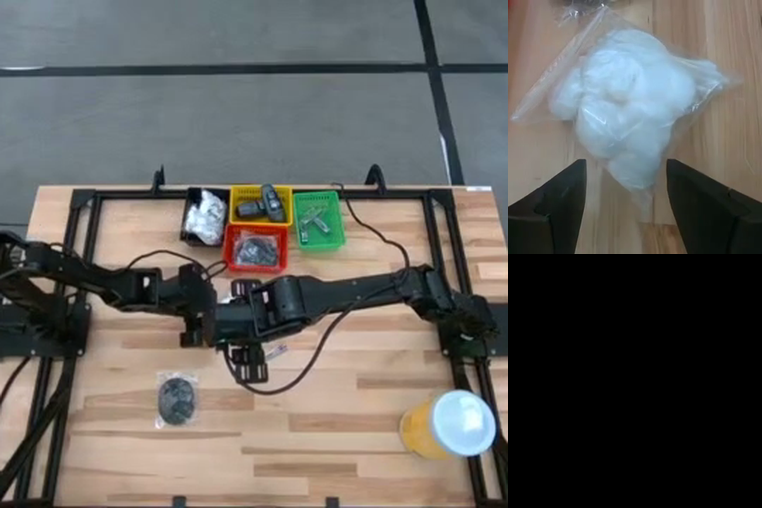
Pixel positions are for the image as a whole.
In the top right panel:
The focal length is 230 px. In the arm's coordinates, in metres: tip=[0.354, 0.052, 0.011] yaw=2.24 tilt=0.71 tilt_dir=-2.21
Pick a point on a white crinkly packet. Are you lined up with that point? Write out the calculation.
White crinkly packet: pixel (625, 134)
Going straight down, the gripper lands at: (629, 168)
Offset right in the image ≈ -0.001 m
Offset up in the image ≈ 0.016 m
Image right, in the arm's axes = (cos(yaw), sin(yaw)) = (cos(2.24), sin(2.24)) = (-0.620, 0.784)
Image up, in the arm's axes = (-sin(yaw), cos(yaw)) = (-0.784, -0.620)
Move = offset right × image right + offset up × image up = -0.001 × (-0.620, 0.784) + 0.016 × (-0.784, -0.620) = (-0.012, -0.011) m
Target = tip + move = (0.354, 0.052) + (-0.012, -0.011) = (0.342, 0.041) m
Length of the move = √((-0.012)² + (-0.011)²) = 0.016 m
Lined up (within 0.02 m)? 0.016 < 0.02, so yes
